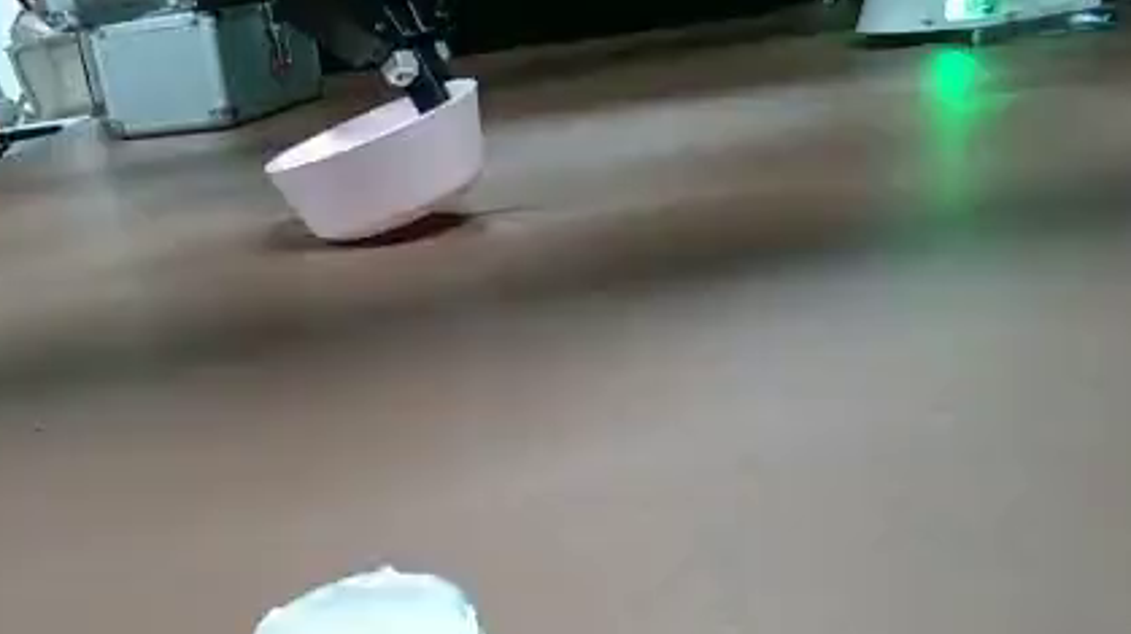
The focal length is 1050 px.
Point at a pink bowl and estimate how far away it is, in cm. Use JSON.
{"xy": [371, 176], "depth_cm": 51.4}
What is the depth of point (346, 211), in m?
0.526
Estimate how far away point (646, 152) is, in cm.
66.6
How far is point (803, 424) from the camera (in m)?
0.280
